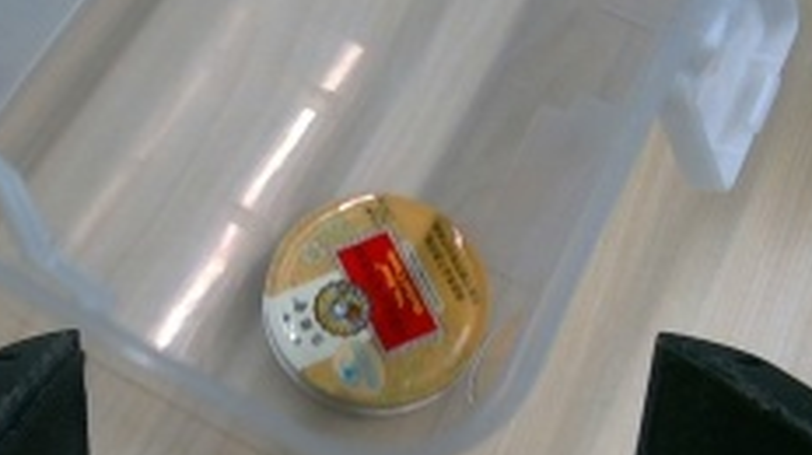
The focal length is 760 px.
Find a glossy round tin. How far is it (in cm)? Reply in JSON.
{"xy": [379, 299], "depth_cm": 23.6}
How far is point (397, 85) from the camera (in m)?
0.289
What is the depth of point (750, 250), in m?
0.267
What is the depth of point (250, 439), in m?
0.250
